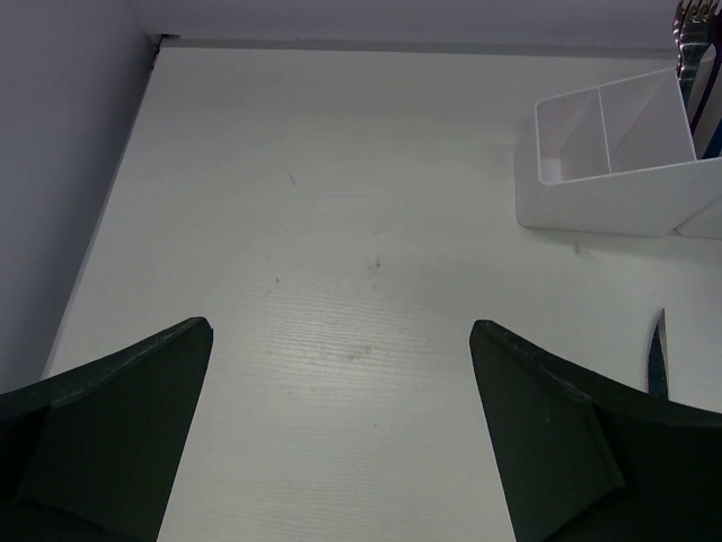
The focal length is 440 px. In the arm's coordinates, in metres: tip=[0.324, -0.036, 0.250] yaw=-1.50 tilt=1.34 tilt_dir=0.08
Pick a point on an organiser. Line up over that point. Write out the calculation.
Organiser: pixel (605, 160)
Spot straight below the gripper: (356, 424)
Error right in the image ≈ 0.206 m
Error up in the image ≈ 0.195 m
Image right, in the arm's axes = (cos(yaw), sin(yaw)) = (cos(-1.50), sin(-1.50)) = (0.071, -0.997)
Image up, in the arm's axes = (-sin(yaw), cos(yaw)) = (0.997, 0.071)
Move = error right · image right + error up · image up = 0.206 · (0.071, -0.997) + 0.195 · (0.997, 0.071) = (0.209, -0.192) m
Goal = tip + move = (0.324, -0.036) + (0.209, -0.192) = (0.533, -0.228) m
Distance to move = √(0.209² + (-0.192)²) = 0.284 m
Lined up before the move (within 0.02 m)? 0.284 ≥ 0.02, so no
